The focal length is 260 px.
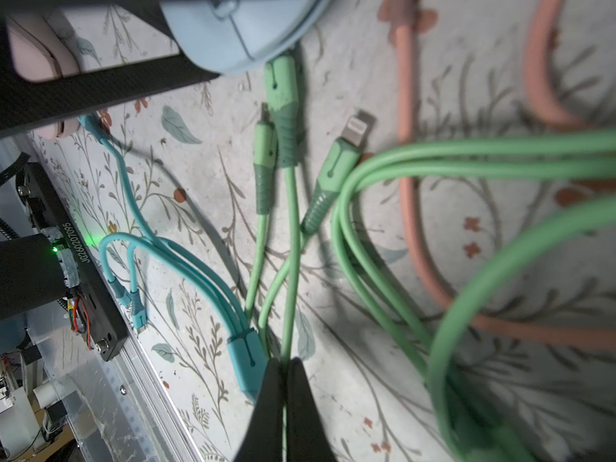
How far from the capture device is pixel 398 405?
0.096 metres

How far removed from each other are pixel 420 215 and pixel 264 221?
2.24 inches

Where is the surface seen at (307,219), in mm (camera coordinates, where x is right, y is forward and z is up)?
(-1, 93, 4)

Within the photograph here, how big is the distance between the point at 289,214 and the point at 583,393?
0.287ft

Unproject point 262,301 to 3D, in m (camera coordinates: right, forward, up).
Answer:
(-0.022, 0.120, -0.030)

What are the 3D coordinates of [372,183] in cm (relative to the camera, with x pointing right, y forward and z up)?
(1.8, 7.7, 1.3)

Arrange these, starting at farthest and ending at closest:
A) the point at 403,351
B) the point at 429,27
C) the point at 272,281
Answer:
the point at 272,281, the point at 403,351, the point at 429,27

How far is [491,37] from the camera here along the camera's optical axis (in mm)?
60

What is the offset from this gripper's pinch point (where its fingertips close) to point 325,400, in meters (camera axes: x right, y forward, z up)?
(0.014, 0.019, -0.020)

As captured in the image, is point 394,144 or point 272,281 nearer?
point 394,144

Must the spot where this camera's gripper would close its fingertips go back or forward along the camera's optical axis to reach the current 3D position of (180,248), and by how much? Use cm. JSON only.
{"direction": "forward", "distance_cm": 3.2}

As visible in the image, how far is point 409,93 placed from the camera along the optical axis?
0.070 metres

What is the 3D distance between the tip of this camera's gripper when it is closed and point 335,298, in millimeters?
31

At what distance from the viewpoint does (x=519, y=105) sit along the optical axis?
0.061 metres

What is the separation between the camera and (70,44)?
0.155 metres

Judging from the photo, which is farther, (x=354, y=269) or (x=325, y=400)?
(x=325, y=400)

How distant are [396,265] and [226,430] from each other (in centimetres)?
16.0

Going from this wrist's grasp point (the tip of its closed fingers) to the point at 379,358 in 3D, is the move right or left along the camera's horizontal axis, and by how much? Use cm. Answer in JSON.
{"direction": "right", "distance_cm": 3.2}

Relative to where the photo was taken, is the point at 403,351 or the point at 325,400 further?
the point at 325,400

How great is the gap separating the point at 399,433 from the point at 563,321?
0.065 meters

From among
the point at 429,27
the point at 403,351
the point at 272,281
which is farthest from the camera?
the point at 272,281

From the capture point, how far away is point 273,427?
0.211 ft

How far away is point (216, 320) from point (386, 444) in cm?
9.6

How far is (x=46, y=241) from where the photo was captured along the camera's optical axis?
217 millimetres

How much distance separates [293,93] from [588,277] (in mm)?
86

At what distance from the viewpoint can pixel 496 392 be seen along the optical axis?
0.079m

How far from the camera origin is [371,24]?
7.1cm
